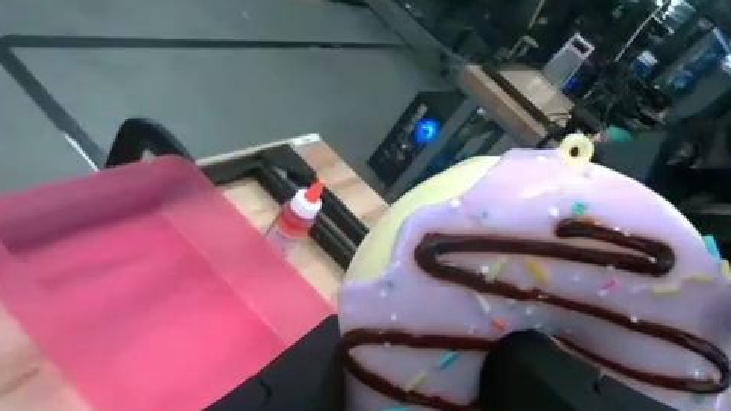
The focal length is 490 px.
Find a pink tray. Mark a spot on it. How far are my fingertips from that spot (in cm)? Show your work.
Where the fingertips would meet: pixel (415, 335), depth ~ 11.0 cm
Pink tray: pixel (141, 305), depth ~ 41.2 cm
Ahead = object depth - fingertip depth = 41.2 - 11.0 = 30.2 cm
Right of the fingertips ~ -20.4 cm
Down from the fingertips ~ 2.8 cm
Total distance = sqrt(ahead**2 + right**2 + down**2) = sqrt(30.2**2 + (-20.4)**2 + 2.8**2) = 36.6 cm
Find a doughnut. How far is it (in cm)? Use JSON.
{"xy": [549, 313], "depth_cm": 8.8}
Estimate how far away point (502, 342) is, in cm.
8.9
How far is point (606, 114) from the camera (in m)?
1.52
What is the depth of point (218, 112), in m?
2.31
